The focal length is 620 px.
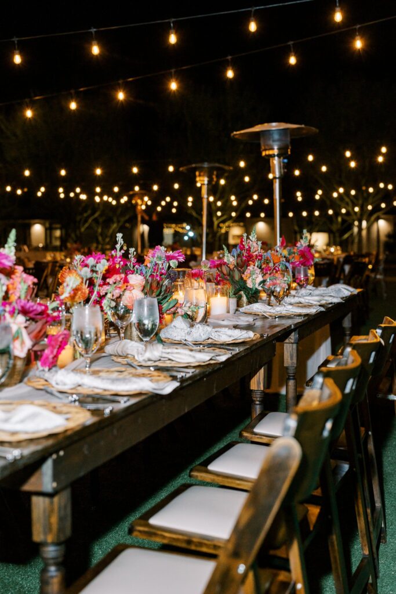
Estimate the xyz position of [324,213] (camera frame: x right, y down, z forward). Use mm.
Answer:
(6661, -4395, 32375)

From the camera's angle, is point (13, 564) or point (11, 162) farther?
point (11, 162)

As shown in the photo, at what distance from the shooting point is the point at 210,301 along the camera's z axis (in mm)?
3357

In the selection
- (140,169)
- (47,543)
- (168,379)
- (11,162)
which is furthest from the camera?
(140,169)

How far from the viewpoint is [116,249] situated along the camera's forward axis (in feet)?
8.90

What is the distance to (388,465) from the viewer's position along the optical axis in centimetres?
359

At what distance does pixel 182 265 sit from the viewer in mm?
12992

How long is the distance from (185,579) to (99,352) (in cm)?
103

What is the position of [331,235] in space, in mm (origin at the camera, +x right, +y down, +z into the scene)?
(7731, -3531, 35625)

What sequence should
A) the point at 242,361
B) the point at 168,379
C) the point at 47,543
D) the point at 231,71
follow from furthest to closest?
1. the point at 231,71
2. the point at 242,361
3. the point at 168,379
4. the point at 47,543

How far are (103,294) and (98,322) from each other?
57 centimetres

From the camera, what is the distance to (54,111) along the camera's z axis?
63.6 feet

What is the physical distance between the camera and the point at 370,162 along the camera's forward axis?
2320 cm

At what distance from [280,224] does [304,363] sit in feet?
5.15

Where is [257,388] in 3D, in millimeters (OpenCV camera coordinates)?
(328, 505, 3389)

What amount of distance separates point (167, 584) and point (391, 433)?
3.13 metres

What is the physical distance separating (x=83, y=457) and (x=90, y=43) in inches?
359

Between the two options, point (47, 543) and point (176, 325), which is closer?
point (47, 543)

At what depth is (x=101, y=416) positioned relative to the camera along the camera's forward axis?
1449 millimetres

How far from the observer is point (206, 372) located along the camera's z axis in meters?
1.95

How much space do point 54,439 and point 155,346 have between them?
758mm

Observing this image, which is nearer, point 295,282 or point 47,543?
point 47,543

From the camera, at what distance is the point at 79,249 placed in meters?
13.5
